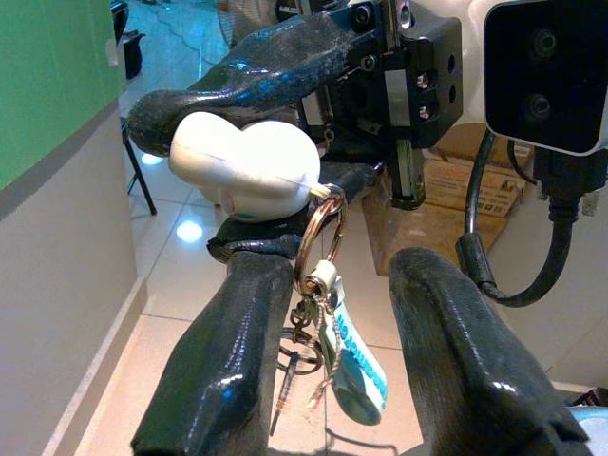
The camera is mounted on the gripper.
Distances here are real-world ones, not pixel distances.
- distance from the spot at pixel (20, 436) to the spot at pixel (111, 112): 58.1 cm
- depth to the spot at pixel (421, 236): 112.7 cm
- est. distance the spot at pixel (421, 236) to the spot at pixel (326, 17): 106.9 cm
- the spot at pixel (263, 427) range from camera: 6.8 cm
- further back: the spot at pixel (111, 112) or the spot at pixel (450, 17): the spot at pixel (111, 112)
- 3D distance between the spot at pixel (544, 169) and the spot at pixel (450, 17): 6.6 cm
